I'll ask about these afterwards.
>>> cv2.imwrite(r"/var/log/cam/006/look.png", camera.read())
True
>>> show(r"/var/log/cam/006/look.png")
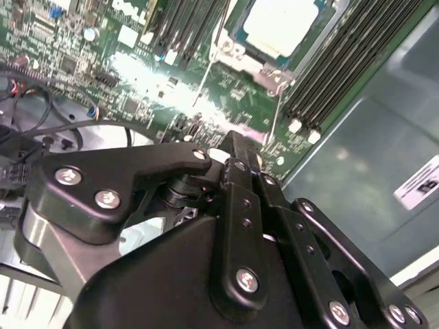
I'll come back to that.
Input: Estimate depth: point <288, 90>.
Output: 23.1 centimetres.
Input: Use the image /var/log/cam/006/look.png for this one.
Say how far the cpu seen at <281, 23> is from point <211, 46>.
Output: 5.6 centimetres.
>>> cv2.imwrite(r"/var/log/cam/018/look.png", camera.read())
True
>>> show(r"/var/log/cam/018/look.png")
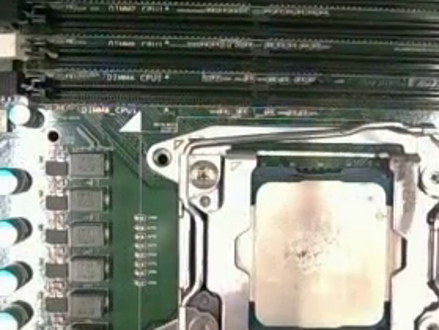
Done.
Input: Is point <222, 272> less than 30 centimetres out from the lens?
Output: Yes.
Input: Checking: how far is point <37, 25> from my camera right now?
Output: 18.1 centimetres.
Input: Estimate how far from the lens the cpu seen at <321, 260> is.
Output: 18.4 centimetres.
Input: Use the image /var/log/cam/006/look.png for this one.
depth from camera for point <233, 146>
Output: 14.7 centimetres.
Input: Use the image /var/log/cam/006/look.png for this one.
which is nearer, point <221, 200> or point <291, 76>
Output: Point <221, 200>.
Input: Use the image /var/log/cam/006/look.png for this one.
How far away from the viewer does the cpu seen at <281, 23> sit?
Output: 19.9 centimetres.
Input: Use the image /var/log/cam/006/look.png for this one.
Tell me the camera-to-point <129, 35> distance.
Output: 21.4 centimetres.
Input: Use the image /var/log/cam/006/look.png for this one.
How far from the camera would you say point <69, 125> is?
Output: 23.7 centimetres.
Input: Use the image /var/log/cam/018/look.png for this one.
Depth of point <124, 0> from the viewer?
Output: 18.9 centimetres.
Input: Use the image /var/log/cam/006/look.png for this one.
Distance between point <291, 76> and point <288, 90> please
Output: 1.3 centimetres.
